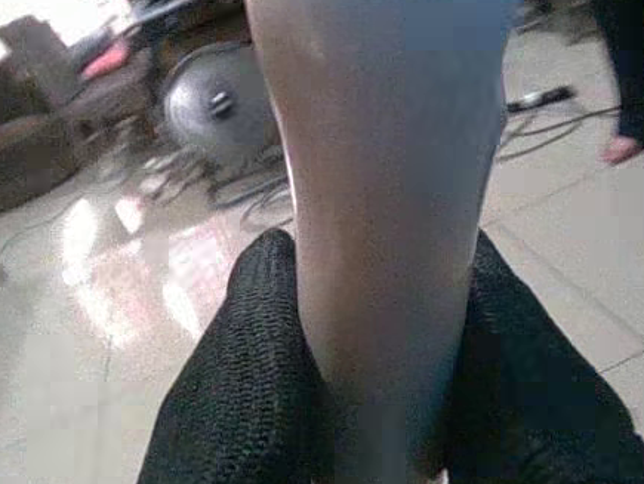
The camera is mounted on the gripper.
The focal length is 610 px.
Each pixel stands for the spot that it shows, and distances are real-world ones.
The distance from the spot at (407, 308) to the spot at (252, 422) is 2.0 cm.
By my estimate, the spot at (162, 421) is 7.4 cm from the camera.
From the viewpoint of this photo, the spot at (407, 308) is 6.4 cm away.
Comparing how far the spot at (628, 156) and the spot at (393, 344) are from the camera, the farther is the spot at (628, 156).
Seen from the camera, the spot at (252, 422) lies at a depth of 5.6 cm.
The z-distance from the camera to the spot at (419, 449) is 7.8 cm.
